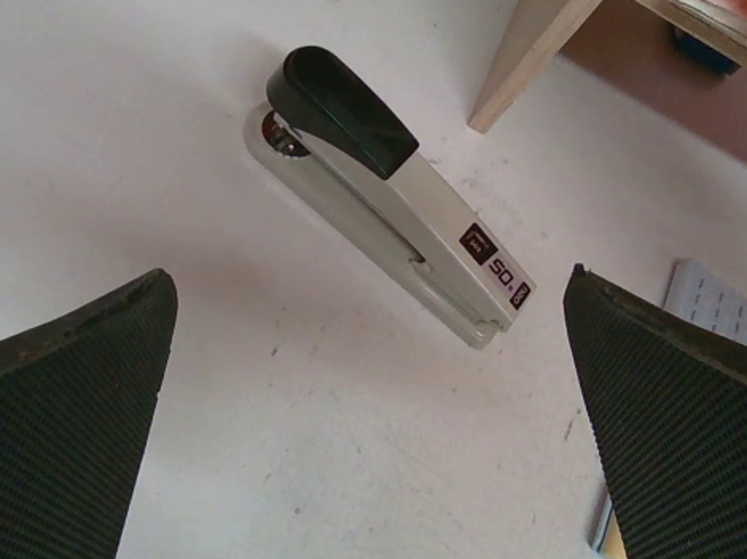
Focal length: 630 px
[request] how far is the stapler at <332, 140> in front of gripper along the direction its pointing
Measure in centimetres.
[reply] 10
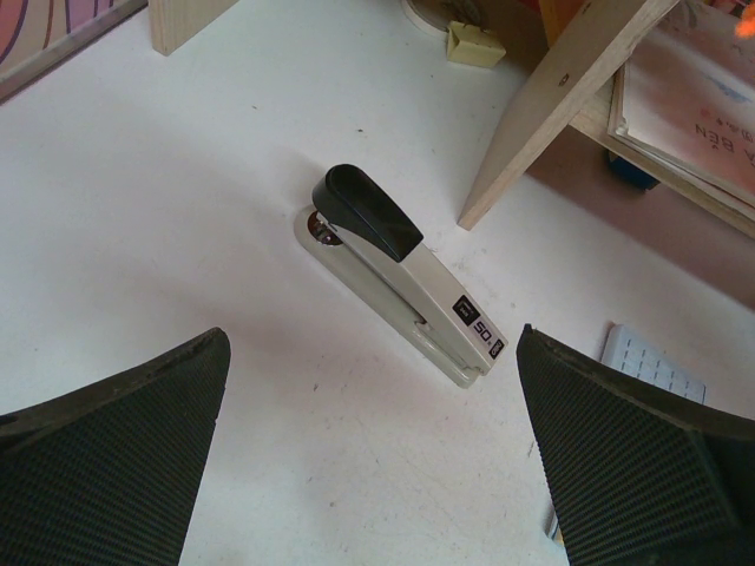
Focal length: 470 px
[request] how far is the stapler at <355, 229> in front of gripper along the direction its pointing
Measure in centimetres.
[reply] 11
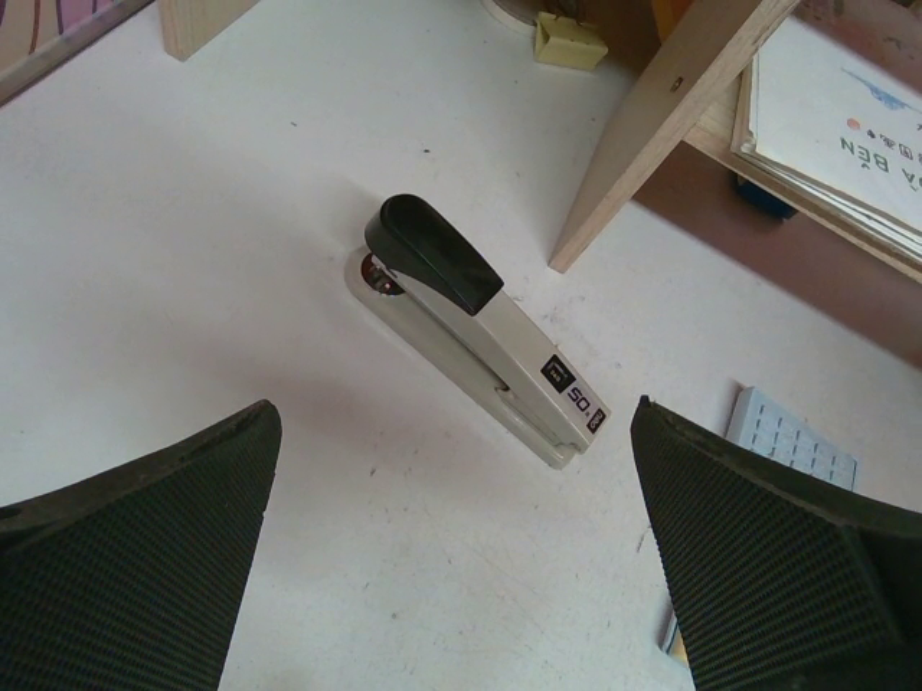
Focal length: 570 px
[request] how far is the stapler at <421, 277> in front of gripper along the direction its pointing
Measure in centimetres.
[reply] 10
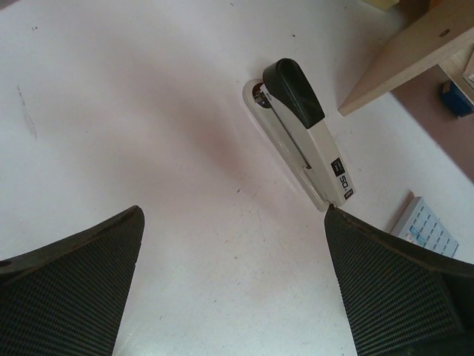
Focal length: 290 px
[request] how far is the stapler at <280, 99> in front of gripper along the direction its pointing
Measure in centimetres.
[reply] 14
